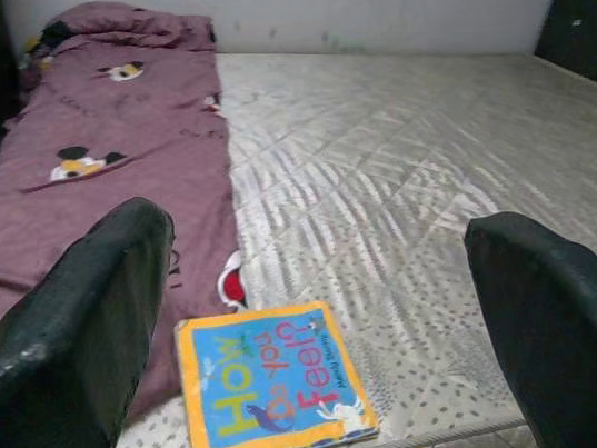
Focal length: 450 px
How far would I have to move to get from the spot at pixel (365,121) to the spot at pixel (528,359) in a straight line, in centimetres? 104.7 centimetres
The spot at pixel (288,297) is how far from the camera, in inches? 23.3 inches
